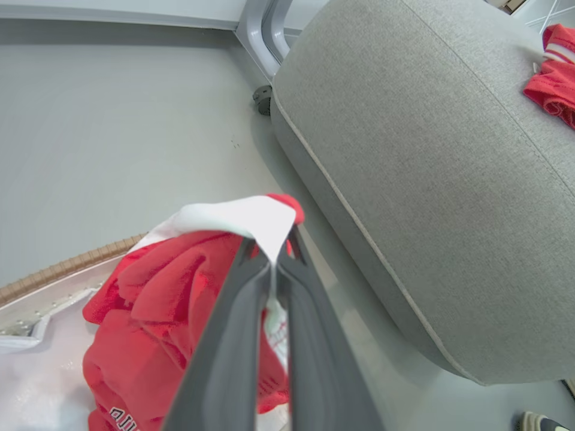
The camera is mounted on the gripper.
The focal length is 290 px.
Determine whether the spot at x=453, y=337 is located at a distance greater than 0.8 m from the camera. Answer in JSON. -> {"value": false}
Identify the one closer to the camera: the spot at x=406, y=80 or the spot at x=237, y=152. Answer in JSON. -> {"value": "spot at x=406, y=80"}
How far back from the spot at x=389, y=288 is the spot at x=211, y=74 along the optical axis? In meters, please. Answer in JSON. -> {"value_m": 0.146}
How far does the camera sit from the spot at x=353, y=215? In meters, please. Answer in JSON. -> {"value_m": 0.432}
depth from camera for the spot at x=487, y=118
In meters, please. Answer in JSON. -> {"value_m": 0.306}
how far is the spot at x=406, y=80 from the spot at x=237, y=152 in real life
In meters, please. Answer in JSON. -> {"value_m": 0.301}
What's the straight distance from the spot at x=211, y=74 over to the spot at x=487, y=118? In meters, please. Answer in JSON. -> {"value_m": 0.497}
